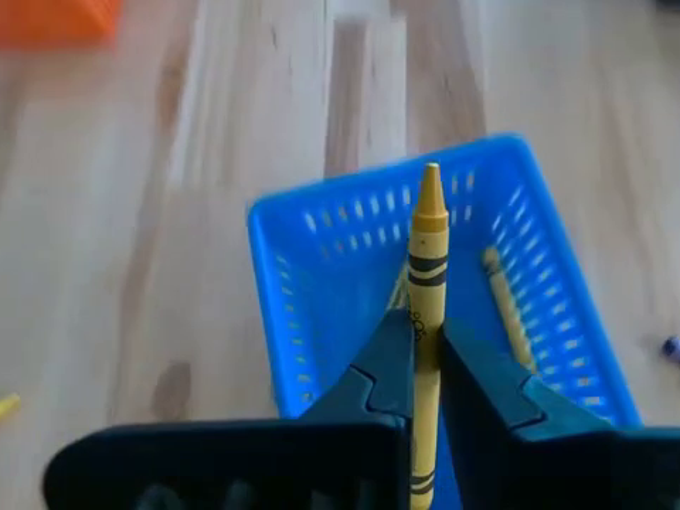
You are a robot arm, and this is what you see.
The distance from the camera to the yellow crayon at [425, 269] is 4 inches.
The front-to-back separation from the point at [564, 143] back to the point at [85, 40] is 3 inches.
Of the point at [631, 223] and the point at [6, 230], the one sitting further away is the point at [6, 230].
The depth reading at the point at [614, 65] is 10 inches.
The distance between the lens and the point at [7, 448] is 9 inches.
